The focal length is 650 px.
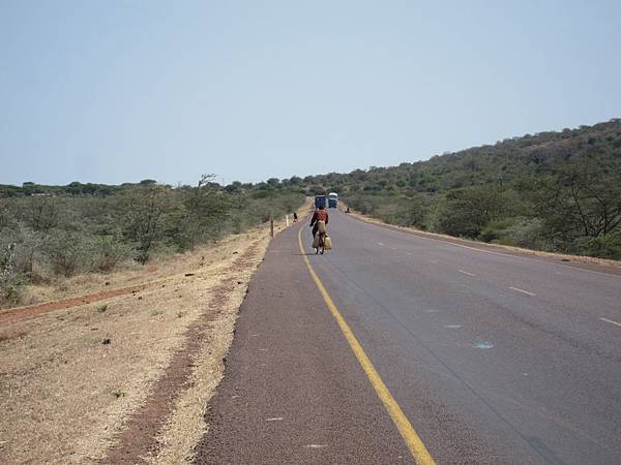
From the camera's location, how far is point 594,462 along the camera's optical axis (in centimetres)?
498

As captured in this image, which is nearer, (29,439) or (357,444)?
(357,444)

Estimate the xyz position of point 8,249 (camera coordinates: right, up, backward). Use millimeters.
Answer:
(-10650, -603, -23000)

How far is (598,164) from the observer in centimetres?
5247

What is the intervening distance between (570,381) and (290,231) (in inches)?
1803

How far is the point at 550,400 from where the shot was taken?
661cm

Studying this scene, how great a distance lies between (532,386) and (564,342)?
2620 millimetres

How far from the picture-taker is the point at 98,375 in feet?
28.9

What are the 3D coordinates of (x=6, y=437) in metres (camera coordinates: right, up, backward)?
(-3.10, -2.10, -6.66)

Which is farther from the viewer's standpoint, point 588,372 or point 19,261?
point 19,261

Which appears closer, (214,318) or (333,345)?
(333,345)

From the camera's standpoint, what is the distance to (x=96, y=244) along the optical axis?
98.9ft

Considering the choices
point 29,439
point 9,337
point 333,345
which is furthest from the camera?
point 9,337

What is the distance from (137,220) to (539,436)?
3317 centimetres

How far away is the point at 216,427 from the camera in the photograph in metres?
6.07

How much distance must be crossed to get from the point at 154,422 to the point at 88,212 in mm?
47016

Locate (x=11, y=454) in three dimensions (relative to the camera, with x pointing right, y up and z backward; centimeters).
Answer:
(-277, -206, -605)

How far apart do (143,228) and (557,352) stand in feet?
101

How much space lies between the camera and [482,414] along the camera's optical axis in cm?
621

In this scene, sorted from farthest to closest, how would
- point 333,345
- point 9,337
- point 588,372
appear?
point 9,337 > point 333,345 > point 588,372

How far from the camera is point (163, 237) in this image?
125 feet

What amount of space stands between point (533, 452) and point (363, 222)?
6971 centimetres

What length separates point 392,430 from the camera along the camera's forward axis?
18.9ft
